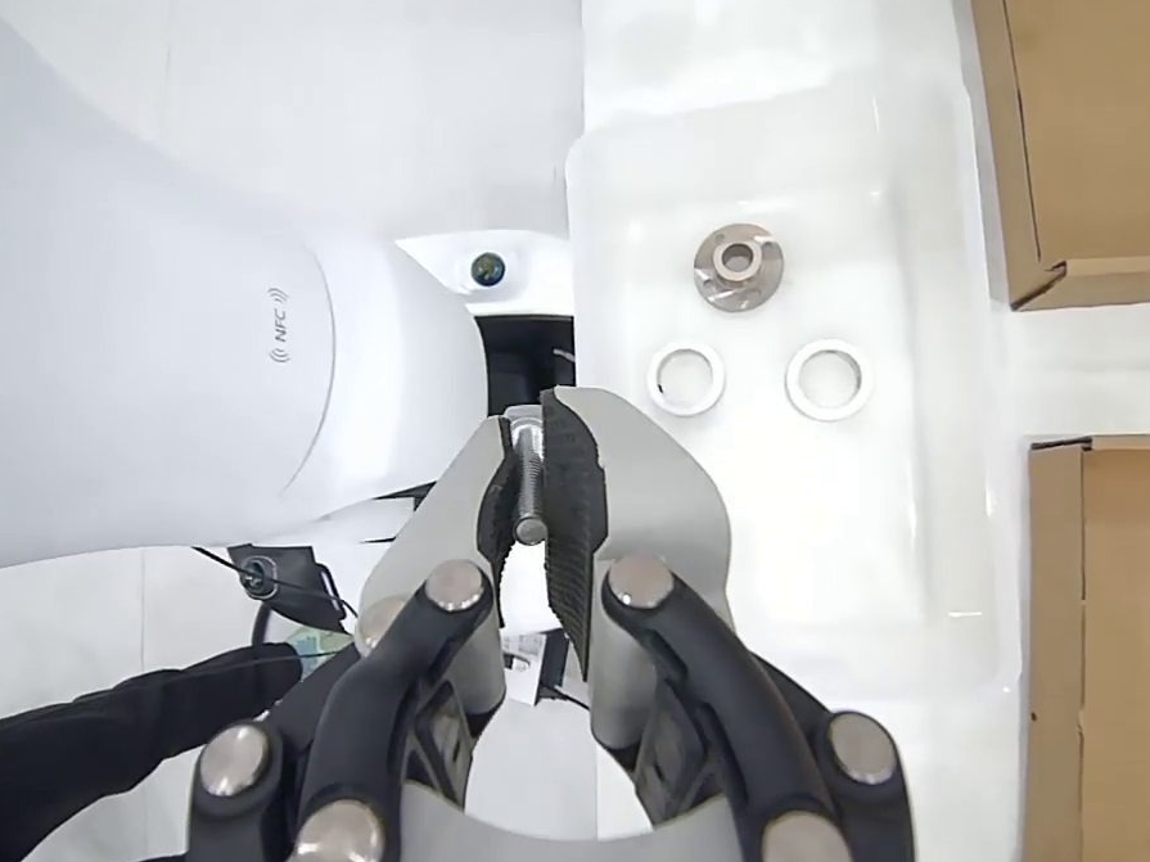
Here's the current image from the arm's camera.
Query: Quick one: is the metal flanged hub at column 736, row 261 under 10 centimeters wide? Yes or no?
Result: yes
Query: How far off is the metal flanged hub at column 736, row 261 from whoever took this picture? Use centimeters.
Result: 39.3
